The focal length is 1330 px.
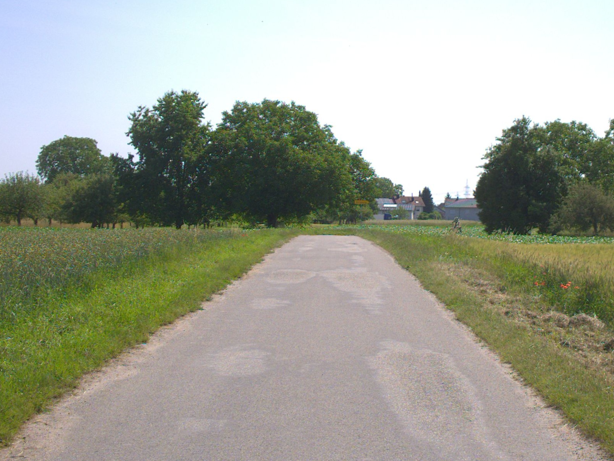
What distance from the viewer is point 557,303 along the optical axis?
19.7m

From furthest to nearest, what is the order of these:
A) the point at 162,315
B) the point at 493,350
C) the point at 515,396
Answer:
the point at 162,315
the point at 493,350
the point at 515,396

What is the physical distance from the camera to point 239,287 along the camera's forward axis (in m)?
24.5

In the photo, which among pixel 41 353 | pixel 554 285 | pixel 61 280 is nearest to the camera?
pixel 41 353

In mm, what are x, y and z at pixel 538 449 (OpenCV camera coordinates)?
(1516, 1422, 8674)

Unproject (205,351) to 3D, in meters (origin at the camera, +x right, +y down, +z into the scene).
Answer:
(-1.09, 1.28, 14.24)

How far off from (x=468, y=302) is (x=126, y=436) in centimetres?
1165

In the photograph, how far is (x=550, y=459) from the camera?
27.2 ft

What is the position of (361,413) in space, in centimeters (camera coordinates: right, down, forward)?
(41, 136, 991)

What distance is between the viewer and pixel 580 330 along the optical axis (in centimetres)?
1569

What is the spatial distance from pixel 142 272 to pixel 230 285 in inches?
71.2

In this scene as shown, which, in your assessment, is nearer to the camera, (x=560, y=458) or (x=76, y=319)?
(x=560, y=458)

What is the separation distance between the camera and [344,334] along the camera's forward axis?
51.9ft

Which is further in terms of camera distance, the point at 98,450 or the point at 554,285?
the point at 554,285

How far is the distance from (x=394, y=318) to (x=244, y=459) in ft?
34.3

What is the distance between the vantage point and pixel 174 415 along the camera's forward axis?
9868 millimetres

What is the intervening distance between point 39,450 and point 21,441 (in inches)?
9.9

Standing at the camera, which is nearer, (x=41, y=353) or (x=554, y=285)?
(x=41, y=353)

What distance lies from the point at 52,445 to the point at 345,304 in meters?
11.8

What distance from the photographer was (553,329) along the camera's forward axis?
15996mm

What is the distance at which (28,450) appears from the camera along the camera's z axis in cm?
857

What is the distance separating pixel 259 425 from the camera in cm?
941

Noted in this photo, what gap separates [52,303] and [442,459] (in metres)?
9.39
